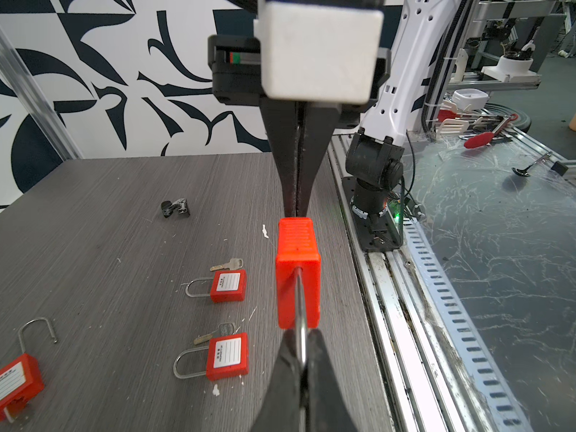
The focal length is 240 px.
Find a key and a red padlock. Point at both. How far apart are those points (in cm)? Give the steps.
Key: at (225, 328), depth ≈ 32.5 cm
Red padlock: at (228, 289), depth ≈ 34.5 cm
Offset across the image ≈ 4.3 cm
Depth offset = 34.5 - 32.5 = 2.0 cm
Straight-line distance = sqrt(offset across the image^2 + depth offset^2) = sqrt(4.3^2 + 2.0^2) = 4.7 cm
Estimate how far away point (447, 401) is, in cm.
26.5
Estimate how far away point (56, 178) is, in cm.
59.3
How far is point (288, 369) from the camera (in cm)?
7.2
